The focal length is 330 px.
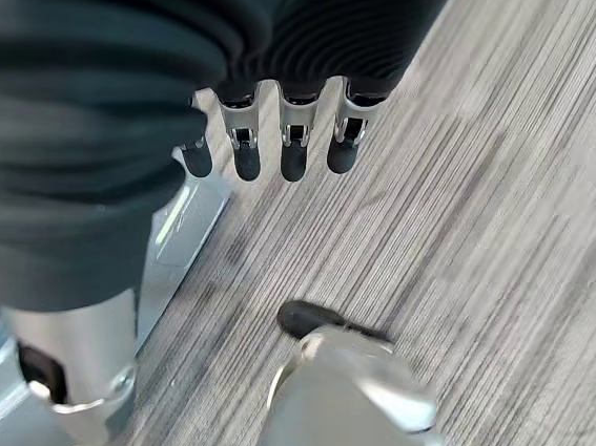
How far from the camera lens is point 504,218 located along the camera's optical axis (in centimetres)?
53.5

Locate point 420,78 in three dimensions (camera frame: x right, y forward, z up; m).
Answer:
(0.201, 0.591, 0.239)

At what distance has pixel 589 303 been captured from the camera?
1.638ft

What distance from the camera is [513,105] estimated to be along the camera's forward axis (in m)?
0.57

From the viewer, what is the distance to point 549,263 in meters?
0.52

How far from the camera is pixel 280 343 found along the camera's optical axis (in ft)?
1.68

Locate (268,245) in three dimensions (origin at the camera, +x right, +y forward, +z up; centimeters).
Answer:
(-5.0, 54.7, -3.7)

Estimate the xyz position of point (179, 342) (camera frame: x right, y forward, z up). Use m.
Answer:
(-0.200, 0.529, -0.201)

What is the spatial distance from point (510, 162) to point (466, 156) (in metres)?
0.06

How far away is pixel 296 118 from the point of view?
158mm

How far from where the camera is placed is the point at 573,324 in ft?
1.63

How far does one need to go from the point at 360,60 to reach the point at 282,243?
1.513ft

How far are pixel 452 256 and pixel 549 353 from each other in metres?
0.18

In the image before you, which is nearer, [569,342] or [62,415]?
[62,415]

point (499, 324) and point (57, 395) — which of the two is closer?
point (57, 395)

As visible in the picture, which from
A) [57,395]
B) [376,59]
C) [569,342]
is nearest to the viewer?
[57,395]

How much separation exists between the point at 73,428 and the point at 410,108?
0.61 metres

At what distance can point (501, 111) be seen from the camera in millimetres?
565

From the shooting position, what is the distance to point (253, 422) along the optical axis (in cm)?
48.8

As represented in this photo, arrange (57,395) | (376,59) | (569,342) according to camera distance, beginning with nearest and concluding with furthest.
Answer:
(57,395) < (376,59) < (569,342)

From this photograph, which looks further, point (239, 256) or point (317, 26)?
point (239, 256)

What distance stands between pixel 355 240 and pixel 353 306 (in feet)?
0.34

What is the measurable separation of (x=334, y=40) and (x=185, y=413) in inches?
22.86
